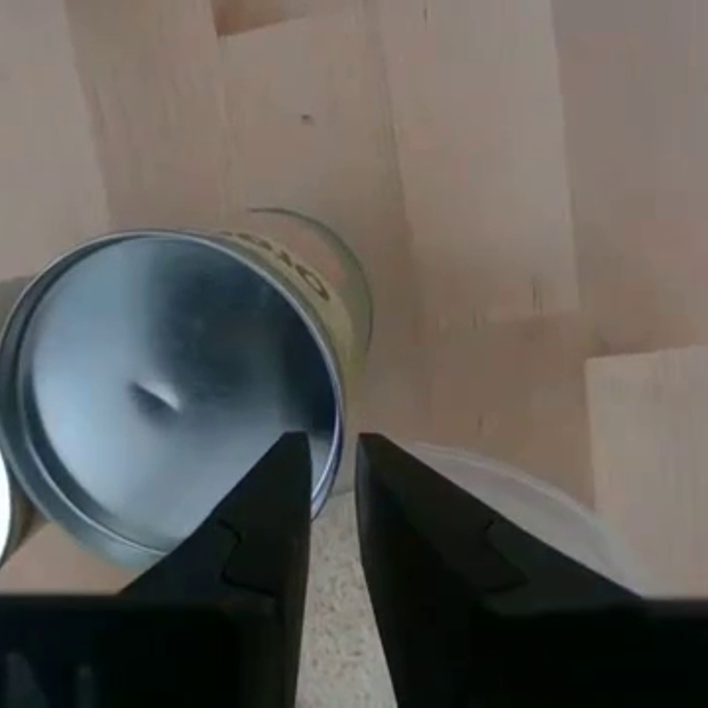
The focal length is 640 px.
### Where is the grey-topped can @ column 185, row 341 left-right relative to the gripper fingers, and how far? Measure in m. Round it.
left: 0.03

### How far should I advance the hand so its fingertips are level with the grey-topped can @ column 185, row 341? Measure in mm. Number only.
15

